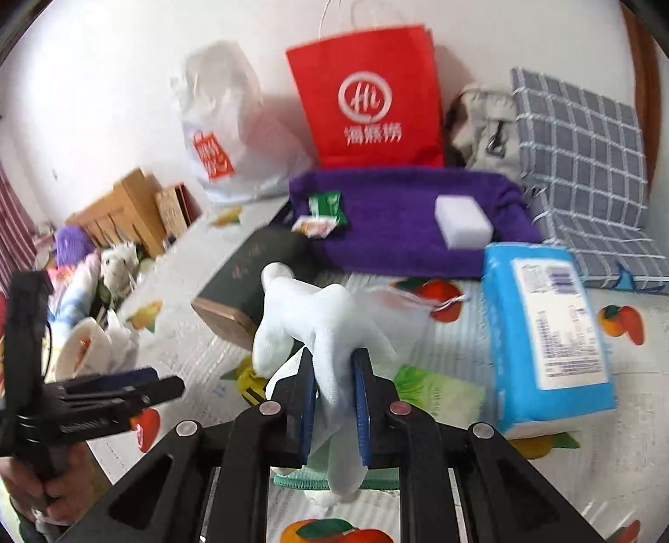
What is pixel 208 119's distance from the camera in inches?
14.59

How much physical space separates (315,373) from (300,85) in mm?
456

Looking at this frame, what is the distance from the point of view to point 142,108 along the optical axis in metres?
0.584

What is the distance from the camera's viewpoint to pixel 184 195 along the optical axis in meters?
0.809

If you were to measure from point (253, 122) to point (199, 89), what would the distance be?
0.120 meters

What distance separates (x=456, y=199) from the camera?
30.8 centimetres

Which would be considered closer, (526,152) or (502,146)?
(526,152)

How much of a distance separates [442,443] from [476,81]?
0.559 metres

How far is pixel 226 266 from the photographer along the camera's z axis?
0.265m

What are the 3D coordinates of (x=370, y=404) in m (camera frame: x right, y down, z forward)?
(0.011, 0.040, 0.075)

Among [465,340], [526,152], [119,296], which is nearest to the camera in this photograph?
[465,340]

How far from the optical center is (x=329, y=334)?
0.328 feet

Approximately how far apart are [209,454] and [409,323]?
8.32 inches

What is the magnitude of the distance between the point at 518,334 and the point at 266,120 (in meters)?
0.479

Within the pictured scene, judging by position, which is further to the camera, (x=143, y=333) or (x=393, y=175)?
(x=393, y=175)

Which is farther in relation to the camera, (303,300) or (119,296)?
(119,296)

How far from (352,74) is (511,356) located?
1.380 ft

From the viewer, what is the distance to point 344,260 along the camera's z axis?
0.294 m

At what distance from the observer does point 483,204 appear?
0.332m

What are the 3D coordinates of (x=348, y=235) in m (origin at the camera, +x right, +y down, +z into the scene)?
(0.018, -0.047, 0.349)

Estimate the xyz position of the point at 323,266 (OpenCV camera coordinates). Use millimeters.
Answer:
(-12, -6, 308)

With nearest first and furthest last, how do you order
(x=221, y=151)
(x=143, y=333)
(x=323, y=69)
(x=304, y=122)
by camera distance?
(x=143, y=333) < (x=323, y=69) < (x=221, y=151) < (x=304, y=122)

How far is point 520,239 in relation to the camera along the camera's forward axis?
0.813ft
